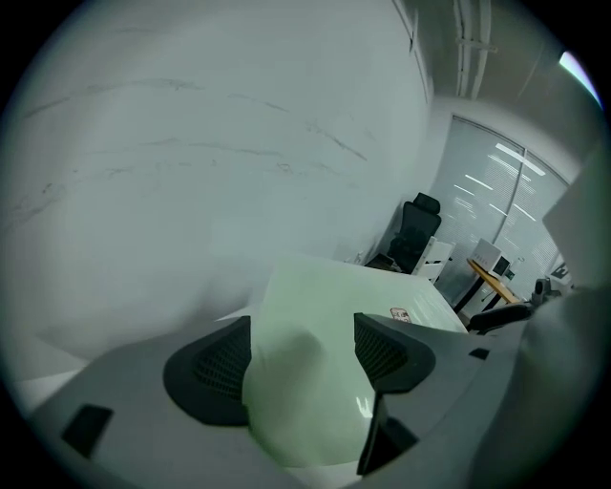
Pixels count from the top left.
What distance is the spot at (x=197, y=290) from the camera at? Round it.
Around 13 inches.
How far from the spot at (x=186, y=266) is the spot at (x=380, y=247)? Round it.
Around 86 inches.
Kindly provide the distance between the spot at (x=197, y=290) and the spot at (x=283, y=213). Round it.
Around 13 inches.
